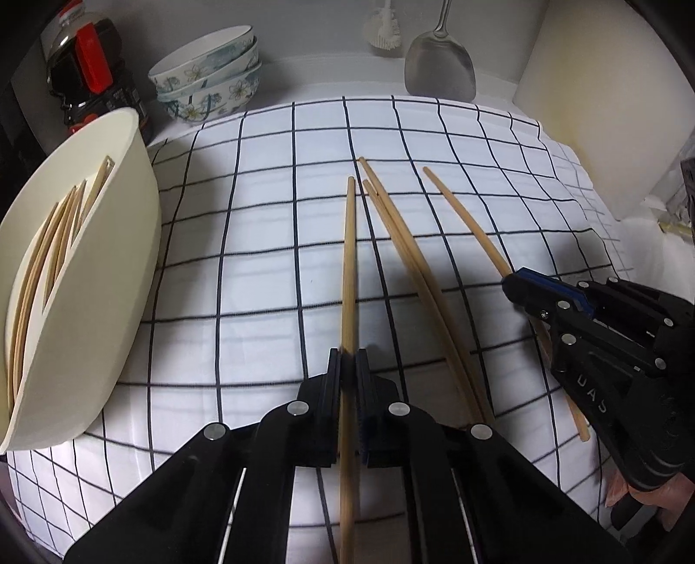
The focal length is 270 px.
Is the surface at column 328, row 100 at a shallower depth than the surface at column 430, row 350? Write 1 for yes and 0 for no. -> 0
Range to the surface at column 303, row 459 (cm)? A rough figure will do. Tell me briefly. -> Estimated at 6 cm.
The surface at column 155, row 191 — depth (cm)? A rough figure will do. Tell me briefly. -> Estimated at 13 cm.
